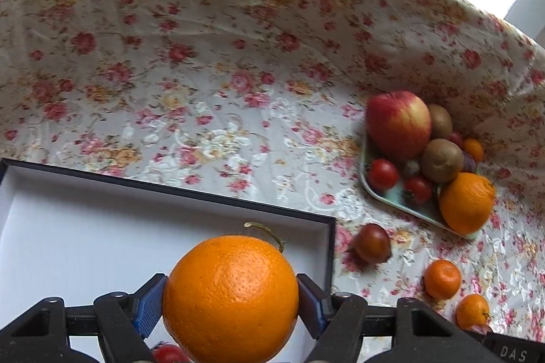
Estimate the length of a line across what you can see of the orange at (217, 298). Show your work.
Real size ≈ 5.7 cm
Edges: (163, 298), (298, 300)
Apparent size = √((298 - 163)² + (300 - 298)²) = 135 px
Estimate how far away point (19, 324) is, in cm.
6.8
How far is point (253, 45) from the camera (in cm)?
30.5
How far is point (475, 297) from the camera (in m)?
0.229
